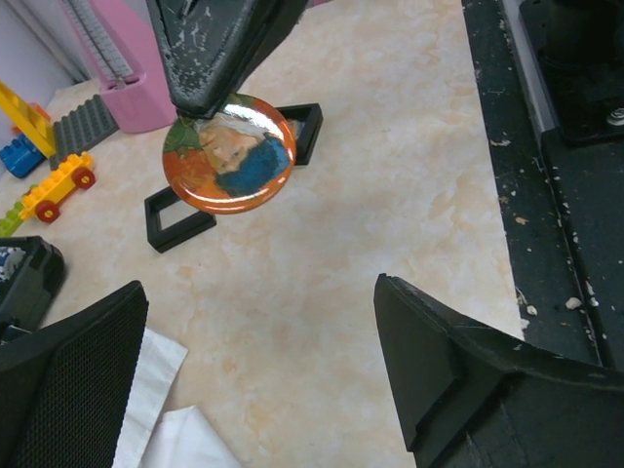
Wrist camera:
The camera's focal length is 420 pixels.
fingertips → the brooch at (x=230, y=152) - 0.049m
